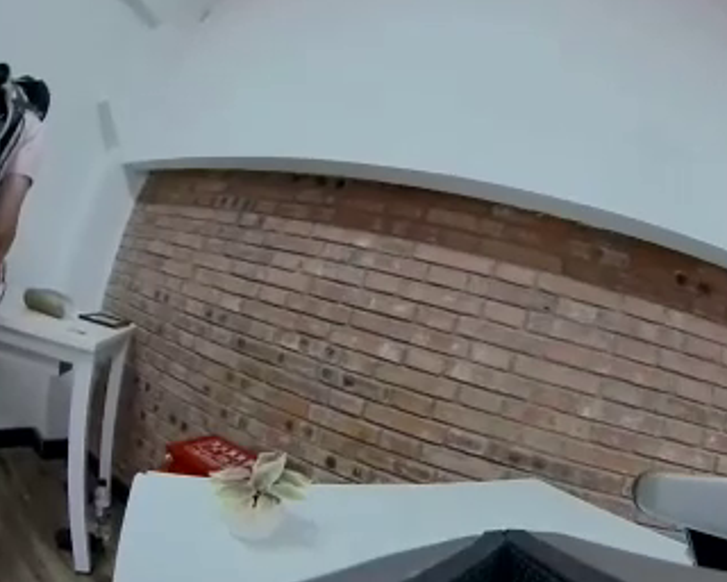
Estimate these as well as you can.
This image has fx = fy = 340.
Query: Tell me the distance from the camera to the table near (314, 530). (in mm) Digits only. If something is missing from the image, reply 'unknown'.
Result: 356
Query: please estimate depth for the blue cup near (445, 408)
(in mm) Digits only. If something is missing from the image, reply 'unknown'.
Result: unknown
